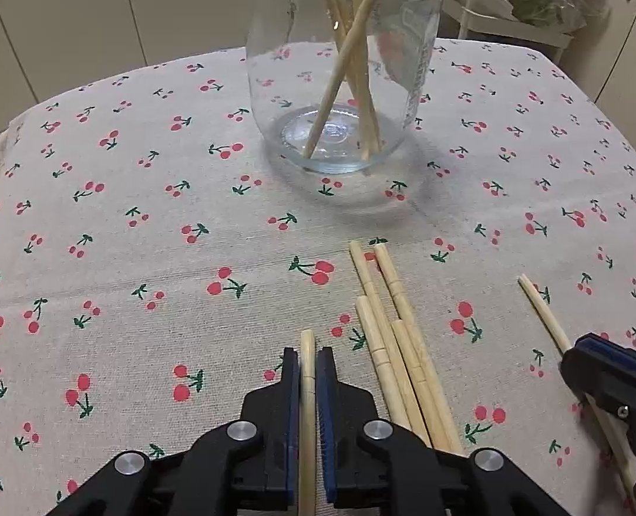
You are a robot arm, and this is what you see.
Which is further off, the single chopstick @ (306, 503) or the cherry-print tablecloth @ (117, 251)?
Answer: cherry-print tablecloth
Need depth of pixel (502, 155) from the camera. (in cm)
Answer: 20.1
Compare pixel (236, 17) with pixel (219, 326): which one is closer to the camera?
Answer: pixel (219, 326)
